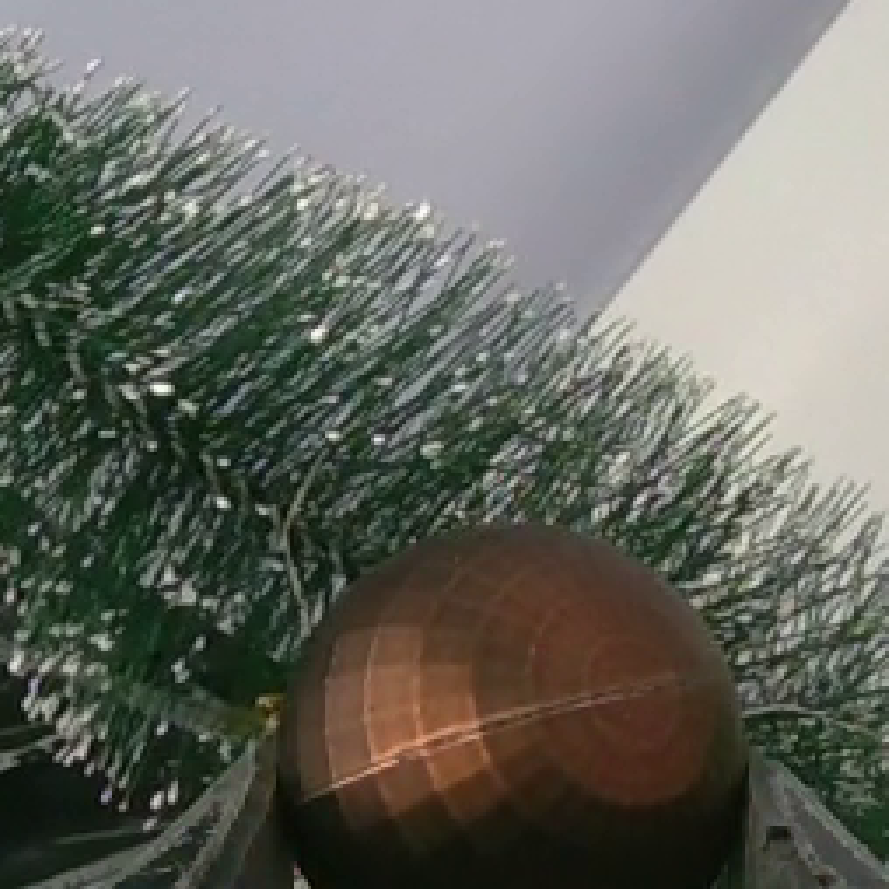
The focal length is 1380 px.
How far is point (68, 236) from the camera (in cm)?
15.5
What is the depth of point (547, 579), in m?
0.136
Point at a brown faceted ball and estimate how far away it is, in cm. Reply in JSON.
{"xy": [509, 719], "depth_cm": 12.8}
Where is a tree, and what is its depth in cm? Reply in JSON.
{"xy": [152, 376], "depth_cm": 15.8}
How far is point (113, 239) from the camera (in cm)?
15.6
